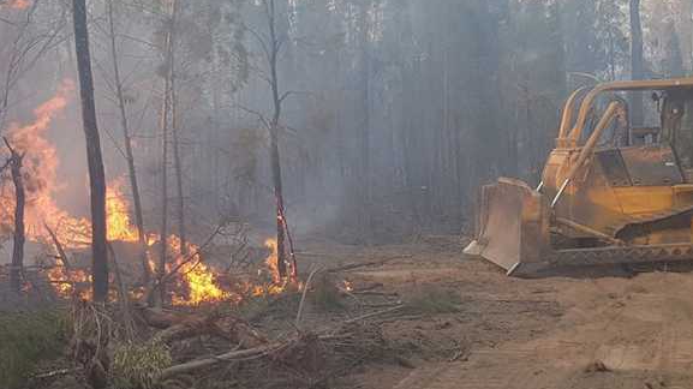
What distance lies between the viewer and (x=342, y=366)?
10.1 metres

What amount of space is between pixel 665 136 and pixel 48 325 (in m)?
12.2

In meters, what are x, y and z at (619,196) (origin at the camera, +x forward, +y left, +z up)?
(16.37, -4.44, -0.03)

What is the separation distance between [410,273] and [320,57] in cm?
2246

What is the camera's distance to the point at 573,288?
1511 cm

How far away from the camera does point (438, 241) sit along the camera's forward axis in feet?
83.9

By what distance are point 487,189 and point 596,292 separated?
4.40 meters

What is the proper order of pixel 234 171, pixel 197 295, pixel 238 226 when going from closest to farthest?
pixel 197 295
pixel 238 226
pixel 234 171

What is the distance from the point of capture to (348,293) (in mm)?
14683

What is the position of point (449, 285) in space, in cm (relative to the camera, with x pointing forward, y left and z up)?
(1596, -163, -143)

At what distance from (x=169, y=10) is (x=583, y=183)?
29.1 feet

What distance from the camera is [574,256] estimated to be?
635 inches

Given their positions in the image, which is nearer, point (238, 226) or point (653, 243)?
point (653, 243)

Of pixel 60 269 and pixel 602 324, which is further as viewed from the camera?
pixel 60 269

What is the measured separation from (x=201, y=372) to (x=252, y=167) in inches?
513

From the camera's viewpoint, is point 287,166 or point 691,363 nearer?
point 691,363

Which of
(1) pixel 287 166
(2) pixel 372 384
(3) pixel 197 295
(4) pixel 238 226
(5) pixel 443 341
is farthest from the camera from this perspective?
(1) pixel 287 166

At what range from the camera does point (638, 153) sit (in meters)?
16.5

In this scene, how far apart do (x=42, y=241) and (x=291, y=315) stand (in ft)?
25.3

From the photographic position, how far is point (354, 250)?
2574 centimetres

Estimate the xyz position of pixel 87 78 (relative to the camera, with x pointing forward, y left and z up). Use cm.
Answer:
(1205, 301, 135)

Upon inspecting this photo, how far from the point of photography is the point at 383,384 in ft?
31.9

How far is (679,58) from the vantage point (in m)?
50.3
